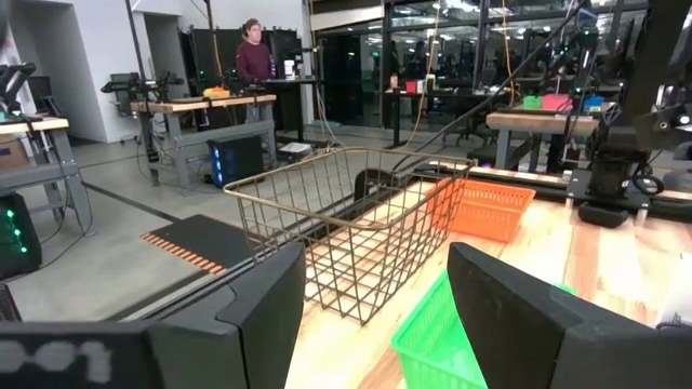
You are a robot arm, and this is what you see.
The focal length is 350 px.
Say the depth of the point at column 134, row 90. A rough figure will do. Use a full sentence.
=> The point at column 134, row 90 lies at roughly 12 feet from the camera.
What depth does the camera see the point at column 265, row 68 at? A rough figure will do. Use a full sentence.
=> The point at column 265, row 68 appears at a camera distance of 12 feet.
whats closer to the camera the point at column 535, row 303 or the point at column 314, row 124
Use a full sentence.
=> Between the point at column 535, row 303 and the point at column 314, row 124, the one more in the foreground is the point at column 535, row 303.
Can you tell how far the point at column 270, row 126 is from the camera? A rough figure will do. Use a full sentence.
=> The estimated depth of the point at column 270, row 126 from the camera is 12 feet.
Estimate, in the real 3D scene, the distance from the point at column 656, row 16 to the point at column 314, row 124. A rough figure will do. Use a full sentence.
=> Measured in 3D, the distance from the point at column 656, row 16 to the point at column 314, row 124 is 16 feet.
